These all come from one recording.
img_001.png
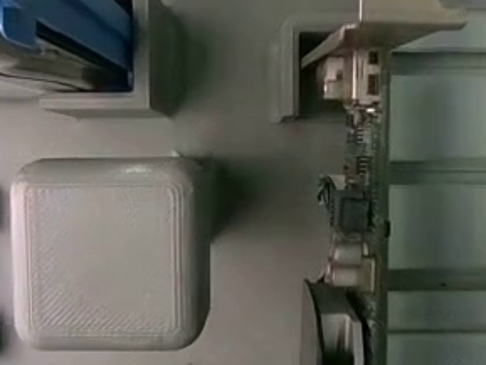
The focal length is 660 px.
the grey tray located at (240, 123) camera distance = 0.236m
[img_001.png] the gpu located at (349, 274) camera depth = 0.167m
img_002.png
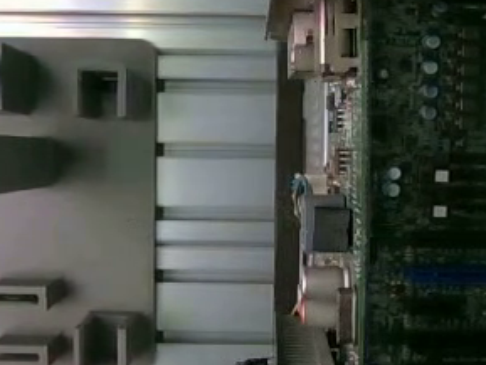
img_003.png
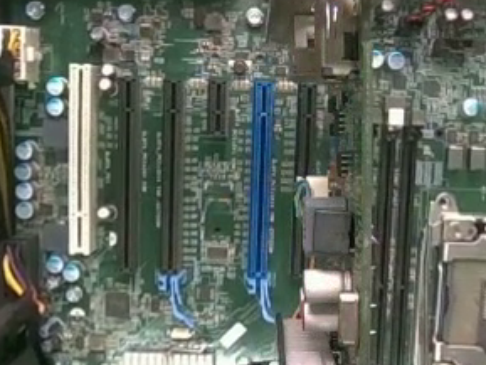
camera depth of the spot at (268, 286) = 0.307m
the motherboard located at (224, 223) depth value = 0.312m
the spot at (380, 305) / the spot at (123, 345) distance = 0.124m
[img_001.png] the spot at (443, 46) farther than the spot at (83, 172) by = 0.136m
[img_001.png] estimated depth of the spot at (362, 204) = 0.163m
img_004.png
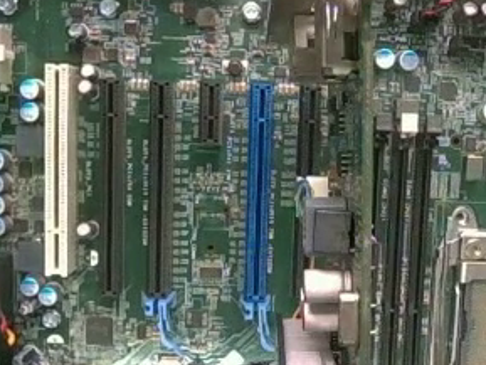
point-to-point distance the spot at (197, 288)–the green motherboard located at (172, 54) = 0.099m
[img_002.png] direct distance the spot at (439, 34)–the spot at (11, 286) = 0.292m
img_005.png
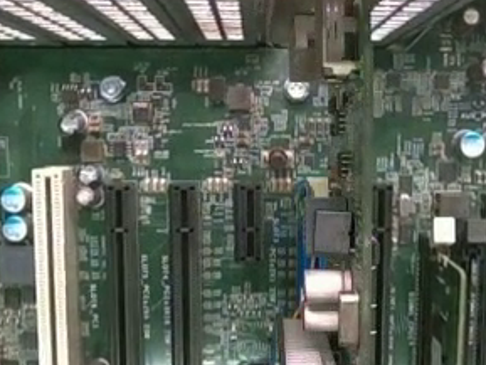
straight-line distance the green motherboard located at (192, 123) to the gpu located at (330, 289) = 0.099m
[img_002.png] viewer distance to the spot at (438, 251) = 0.391m
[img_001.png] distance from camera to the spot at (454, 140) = 0.236m
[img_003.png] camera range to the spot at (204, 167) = 0.310m
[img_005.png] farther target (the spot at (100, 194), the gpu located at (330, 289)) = The spot at (100, 194)
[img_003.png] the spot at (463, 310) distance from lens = 0.310m
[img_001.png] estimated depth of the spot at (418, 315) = 0.241m
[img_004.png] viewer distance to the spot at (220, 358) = 0.285m
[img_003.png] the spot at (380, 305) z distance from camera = 0.312m
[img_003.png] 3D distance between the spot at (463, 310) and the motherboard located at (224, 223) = 0.121m
